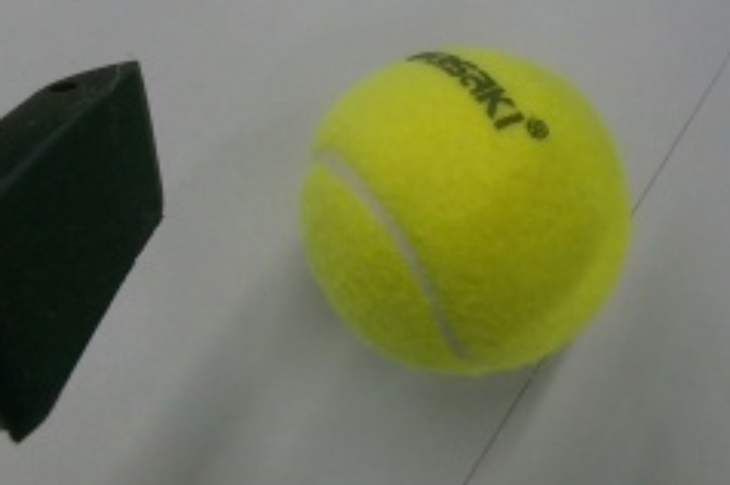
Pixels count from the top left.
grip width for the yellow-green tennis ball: 5.9 cm
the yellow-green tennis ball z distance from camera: 10.7 cm
